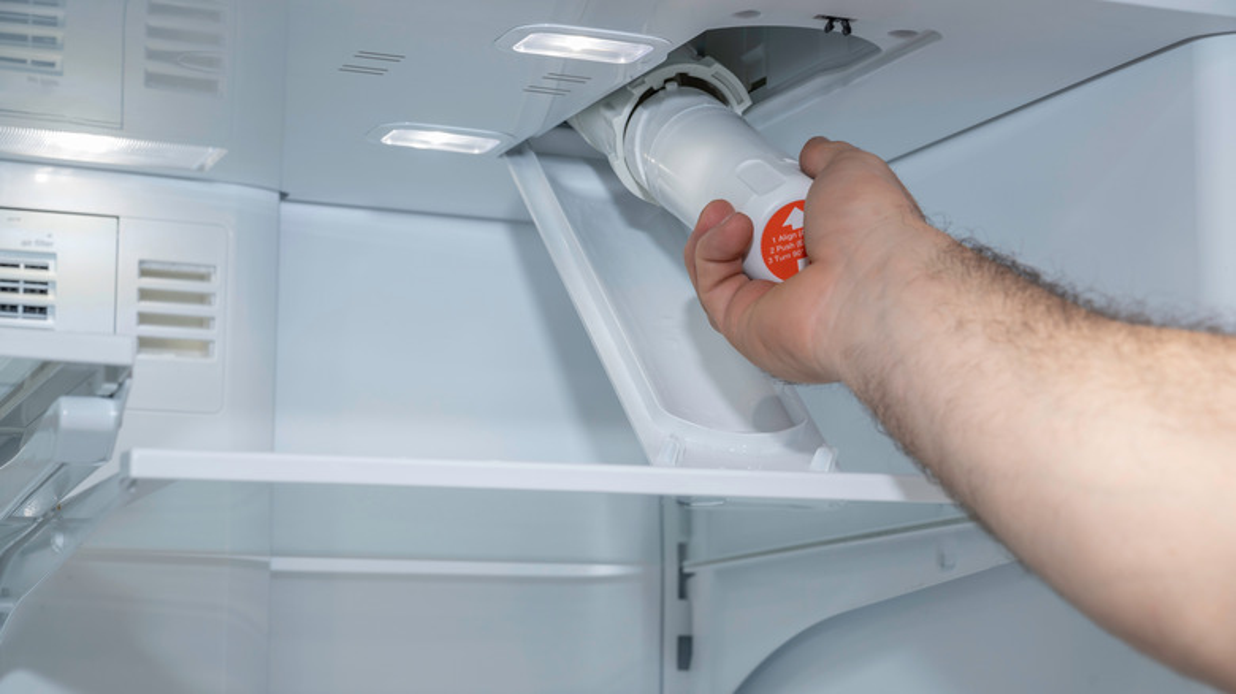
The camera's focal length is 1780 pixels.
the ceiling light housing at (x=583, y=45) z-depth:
1.08 m
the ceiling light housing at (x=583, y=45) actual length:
0.10 m
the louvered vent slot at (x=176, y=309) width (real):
0.06 m
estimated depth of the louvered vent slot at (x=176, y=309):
1.38 m
